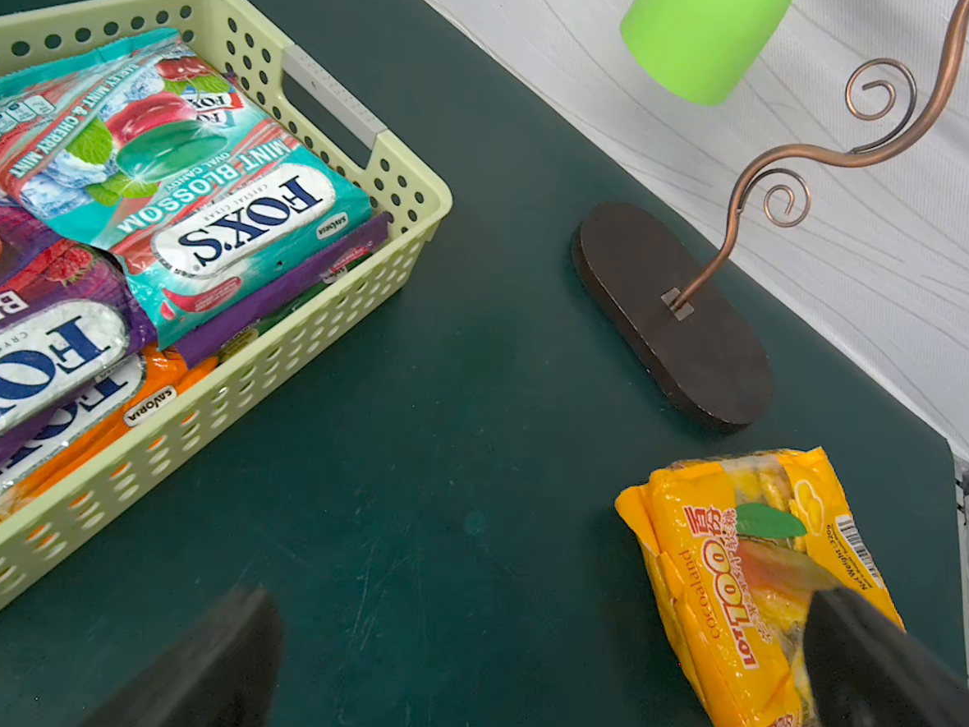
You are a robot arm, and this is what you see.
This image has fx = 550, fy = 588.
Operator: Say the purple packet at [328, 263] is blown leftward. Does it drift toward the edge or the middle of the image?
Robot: The edge
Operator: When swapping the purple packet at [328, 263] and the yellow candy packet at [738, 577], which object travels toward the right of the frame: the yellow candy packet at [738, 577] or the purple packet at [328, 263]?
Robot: The purple packet
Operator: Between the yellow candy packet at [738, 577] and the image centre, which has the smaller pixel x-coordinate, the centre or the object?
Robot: The centre
